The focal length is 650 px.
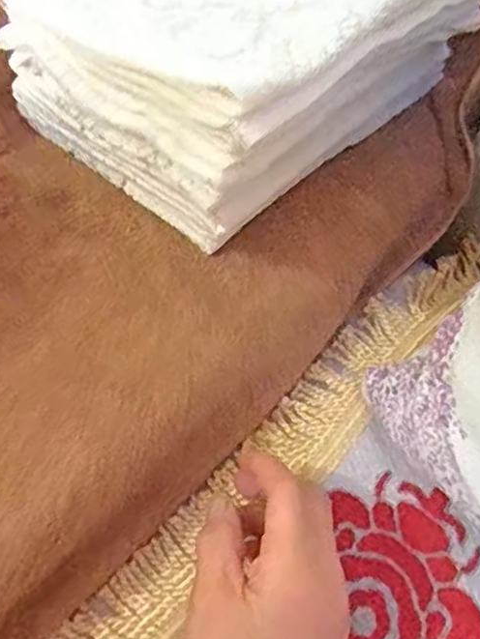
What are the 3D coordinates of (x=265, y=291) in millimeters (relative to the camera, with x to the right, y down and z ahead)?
(17, -19, 428)

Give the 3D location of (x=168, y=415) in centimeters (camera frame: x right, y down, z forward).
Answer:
(-4.1, 5.4, 37.5)

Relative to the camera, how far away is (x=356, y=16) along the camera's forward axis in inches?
15.50

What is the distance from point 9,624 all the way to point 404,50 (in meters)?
0.442

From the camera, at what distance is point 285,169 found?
1.396 feet

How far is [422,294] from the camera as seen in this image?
0.502 m

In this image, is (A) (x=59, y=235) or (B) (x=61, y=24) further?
(A) (x=59, y=235)

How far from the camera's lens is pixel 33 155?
1.608ft

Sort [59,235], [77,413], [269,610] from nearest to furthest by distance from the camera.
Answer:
[269,610] < [77,413] < [59,235]

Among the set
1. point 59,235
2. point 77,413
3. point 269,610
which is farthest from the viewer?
point 59,235

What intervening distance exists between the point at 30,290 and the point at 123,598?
0.186 meters

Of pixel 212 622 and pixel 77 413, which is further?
pixel 77 413

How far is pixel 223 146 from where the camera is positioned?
350 millimetres

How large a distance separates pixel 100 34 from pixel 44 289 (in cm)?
15.6

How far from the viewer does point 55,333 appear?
382 mm

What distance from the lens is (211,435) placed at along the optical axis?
400 millimetres

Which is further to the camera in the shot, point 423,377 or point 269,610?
point 423,377

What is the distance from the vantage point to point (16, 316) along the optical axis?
386mm

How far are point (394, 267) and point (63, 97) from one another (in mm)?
274

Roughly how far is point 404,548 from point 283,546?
0.105m

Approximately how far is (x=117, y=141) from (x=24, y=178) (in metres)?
0.098

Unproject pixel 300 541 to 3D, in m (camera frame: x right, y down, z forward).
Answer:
(0.028, 0.103, 0.310)

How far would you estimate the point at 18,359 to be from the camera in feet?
1.208
